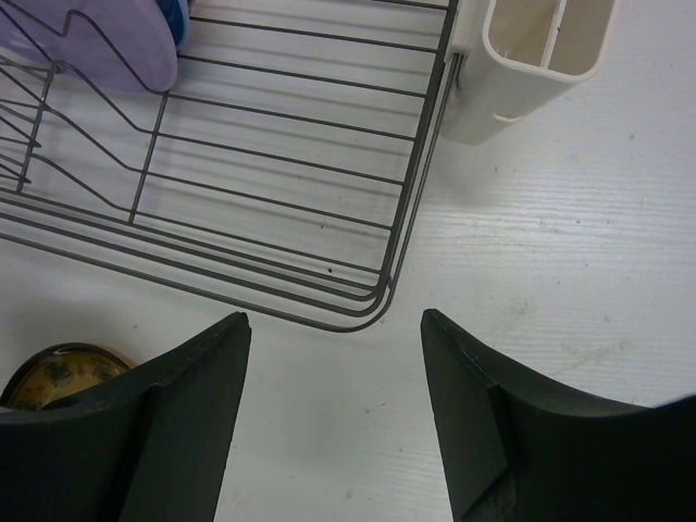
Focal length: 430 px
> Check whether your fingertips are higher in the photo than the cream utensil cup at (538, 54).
No.
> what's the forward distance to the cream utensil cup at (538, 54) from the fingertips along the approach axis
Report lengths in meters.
About 0.119 m, forward only.
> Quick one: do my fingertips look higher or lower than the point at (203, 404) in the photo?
In the photo, the fingertips appear higher than the point at (203, 404).
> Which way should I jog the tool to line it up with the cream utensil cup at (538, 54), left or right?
Looks like right.
